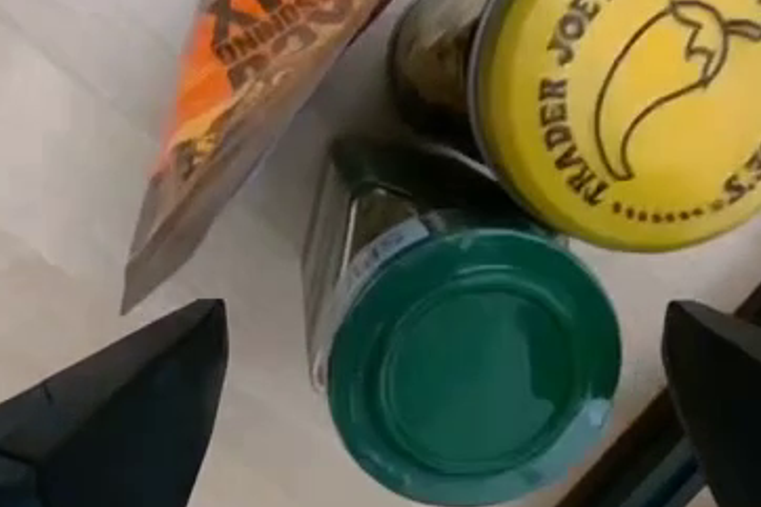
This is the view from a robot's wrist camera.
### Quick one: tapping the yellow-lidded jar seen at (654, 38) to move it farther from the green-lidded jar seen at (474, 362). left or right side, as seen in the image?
left

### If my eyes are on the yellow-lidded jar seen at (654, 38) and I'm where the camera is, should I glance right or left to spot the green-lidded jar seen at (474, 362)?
left

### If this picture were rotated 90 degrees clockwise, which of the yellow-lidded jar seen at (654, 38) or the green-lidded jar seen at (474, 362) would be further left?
the green-lidded jar

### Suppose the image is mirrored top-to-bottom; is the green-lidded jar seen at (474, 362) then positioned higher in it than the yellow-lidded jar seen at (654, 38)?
yes

